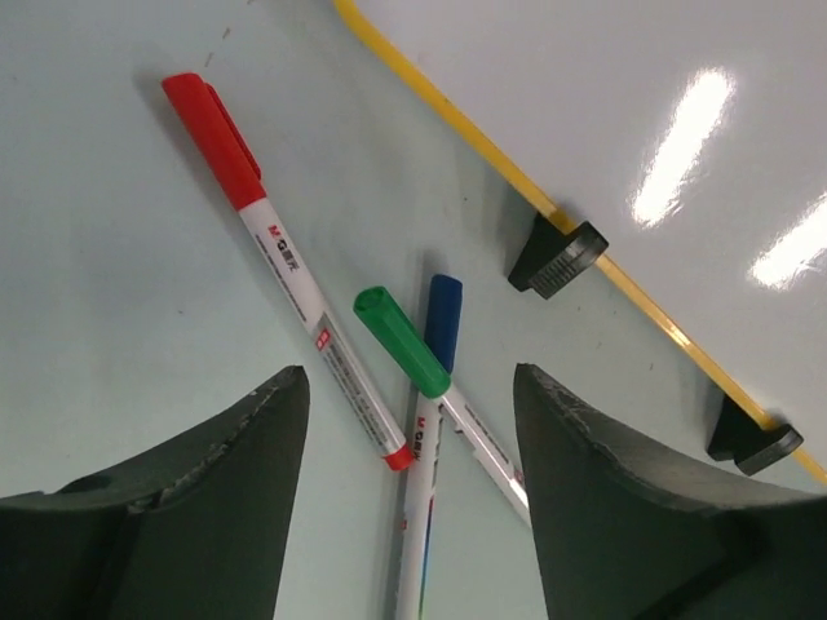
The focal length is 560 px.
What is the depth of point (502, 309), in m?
0.223
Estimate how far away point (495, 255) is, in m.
0.223
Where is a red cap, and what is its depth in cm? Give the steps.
Location: (191, 96)
Edges: (179, 74), (255, 201)
Apparent size = sqrt((255 - 179)^2 + (201 - 74)^2) = 148 px
Real size: about 4.1 cm
Depth = focal length * real size / apparent size = 560 * 4.1 / 148 = 15.5 cm
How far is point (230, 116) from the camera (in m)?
0.172
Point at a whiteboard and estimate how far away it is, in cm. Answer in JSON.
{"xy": [728, 128], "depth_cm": 19.0}
